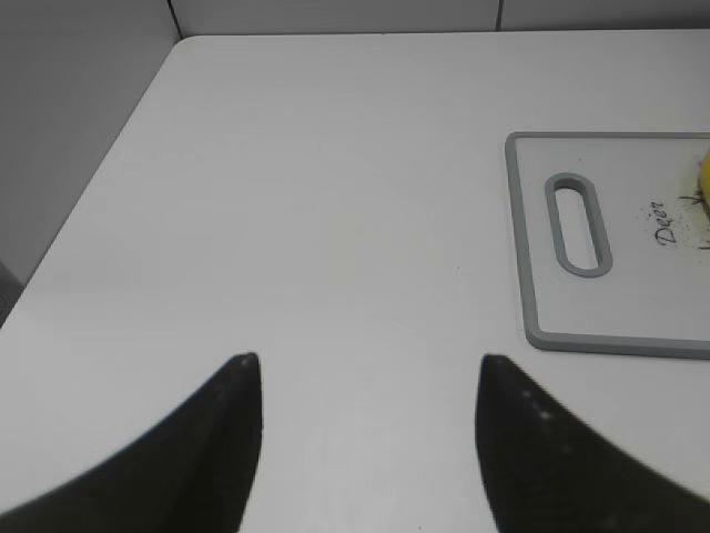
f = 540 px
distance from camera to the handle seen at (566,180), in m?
Depth: 0.474 m.

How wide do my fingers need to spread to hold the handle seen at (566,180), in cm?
About 4.3 cm.

